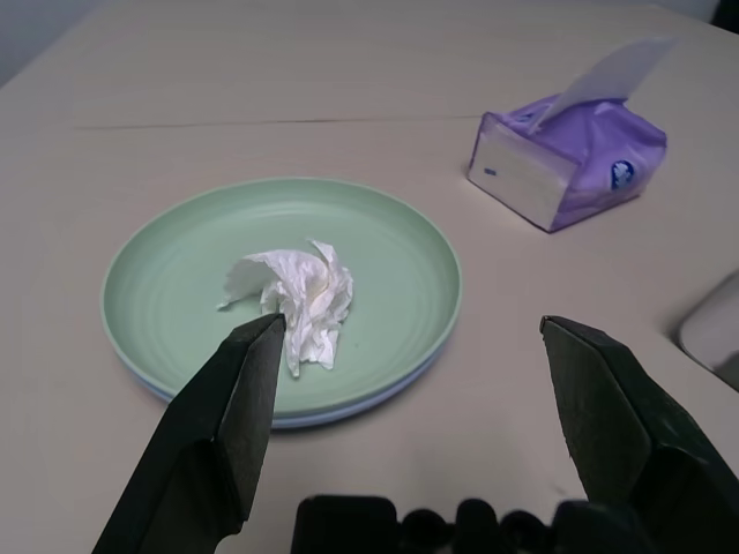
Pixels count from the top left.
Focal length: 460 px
Figure out whether the crumpled white tissue at 297,296 or the spot at pixel 551,107 is nearer the camera.
Answer: the crumpled white tissue at 297,296
Quick one: depth of the spot at pixel 72,367, in inches?
Answer: 8.8 in
Who's closer to the camera, the spot at pixel 537,442 or the spot at pixel 155,292?
Answer: the spot at pixel 537,442
How far into the scene is the spot at pixel 512,314, counting from the camera, in inches?
Answer: 10.6 in
Am I right that the spot at pixel 126,277 is closer to the camera than the spot at pixel 397,35, or not?
Answer: yes
